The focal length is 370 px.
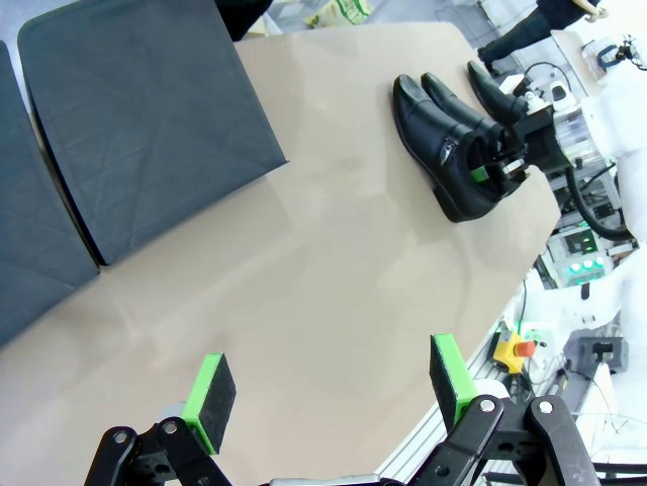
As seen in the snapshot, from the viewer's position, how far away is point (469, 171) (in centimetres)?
54.8

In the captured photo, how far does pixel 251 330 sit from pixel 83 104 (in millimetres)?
286

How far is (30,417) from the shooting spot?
24.7cm

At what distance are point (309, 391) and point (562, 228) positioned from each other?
278.3 centimetres

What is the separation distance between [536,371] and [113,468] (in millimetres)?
1027

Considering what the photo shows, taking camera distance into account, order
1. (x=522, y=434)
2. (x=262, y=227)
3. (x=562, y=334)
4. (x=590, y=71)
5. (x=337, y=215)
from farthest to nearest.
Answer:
(x=590, y=71), (x=562, y=334), (x=337, y=215), (x=262, y=227), (x=522, y=434)

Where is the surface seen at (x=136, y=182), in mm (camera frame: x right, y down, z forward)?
(-167, -58, 291)

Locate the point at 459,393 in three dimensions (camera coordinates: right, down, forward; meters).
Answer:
(0.039, 0.042, 0.097)

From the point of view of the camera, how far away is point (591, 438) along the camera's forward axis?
31.62 inches

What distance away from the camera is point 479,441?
76mm

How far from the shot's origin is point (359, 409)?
1.417 ft

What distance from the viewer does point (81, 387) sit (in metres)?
0.284

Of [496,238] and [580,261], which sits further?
[580,261]

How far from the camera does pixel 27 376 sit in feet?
0.841

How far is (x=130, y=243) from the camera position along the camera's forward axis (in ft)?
0.943

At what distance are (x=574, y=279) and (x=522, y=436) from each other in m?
3.112

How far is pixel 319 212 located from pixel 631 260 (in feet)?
2.356

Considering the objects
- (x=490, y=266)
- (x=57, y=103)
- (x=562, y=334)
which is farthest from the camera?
(x=562, y=334)

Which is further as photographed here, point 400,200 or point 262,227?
point 400,200

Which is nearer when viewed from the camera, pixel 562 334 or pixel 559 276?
pixel 562 334

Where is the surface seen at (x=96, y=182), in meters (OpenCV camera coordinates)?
(-0.196, -0.056, 0.268)

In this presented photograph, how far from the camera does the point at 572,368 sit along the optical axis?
38.08 inches

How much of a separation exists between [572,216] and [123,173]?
9.536 feet
